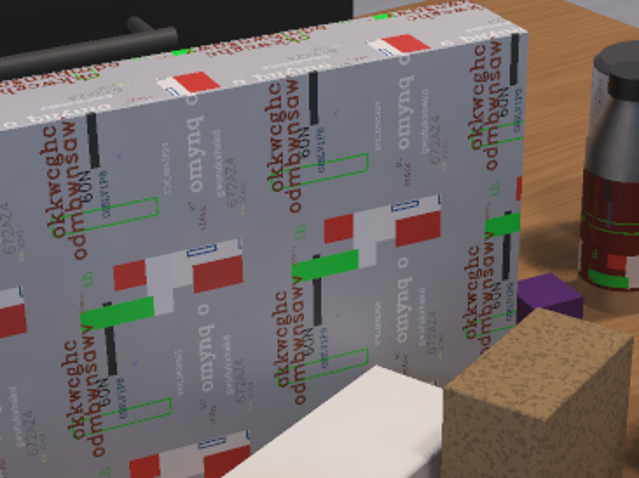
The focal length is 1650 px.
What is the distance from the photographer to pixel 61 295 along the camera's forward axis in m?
0.725

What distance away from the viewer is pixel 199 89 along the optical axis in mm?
718

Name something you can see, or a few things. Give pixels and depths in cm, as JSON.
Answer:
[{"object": "bottle", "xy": [625, 191], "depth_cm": 93.2}]

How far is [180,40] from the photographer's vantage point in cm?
85.8

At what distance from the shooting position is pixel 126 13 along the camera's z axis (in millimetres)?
838
